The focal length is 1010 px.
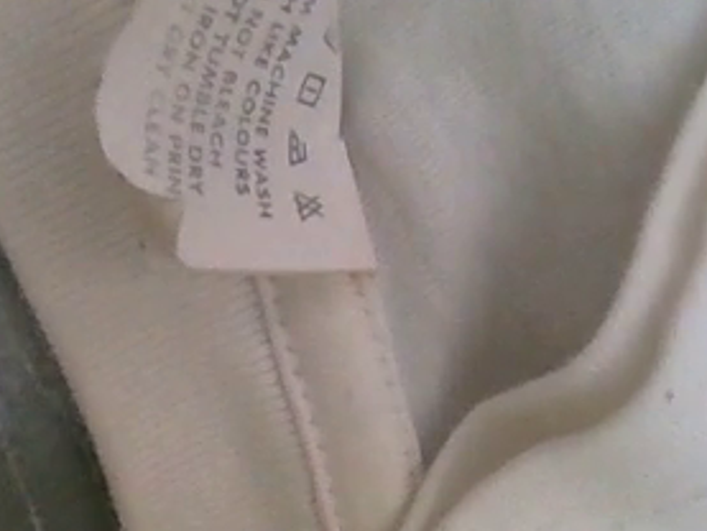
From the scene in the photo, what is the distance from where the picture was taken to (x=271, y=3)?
78mm

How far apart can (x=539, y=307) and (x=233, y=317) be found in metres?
0.036

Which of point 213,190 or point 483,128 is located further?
point 483,128

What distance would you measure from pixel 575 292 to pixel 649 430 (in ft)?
0.053

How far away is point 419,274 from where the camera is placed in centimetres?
9.7

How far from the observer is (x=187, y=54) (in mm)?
72

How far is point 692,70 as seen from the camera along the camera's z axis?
0.116 metres

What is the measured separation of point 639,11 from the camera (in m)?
0.111

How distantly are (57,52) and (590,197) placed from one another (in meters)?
0.058

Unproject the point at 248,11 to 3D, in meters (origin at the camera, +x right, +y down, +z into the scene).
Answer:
(-0.008, -0.019, 0.076)

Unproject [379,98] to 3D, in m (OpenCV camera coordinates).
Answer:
(0.002, -0.015, 0.094)

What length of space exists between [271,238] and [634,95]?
0.050 metres

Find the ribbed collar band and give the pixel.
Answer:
(200, 478)

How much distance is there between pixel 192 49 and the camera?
0.072 metres

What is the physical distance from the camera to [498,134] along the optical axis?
10.2 cm

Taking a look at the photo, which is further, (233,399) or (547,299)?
(547,299)

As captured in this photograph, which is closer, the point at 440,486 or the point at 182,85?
the point at 182,85

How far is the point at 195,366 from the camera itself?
83 mm

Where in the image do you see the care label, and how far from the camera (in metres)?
(241, 95), 0.077 metres
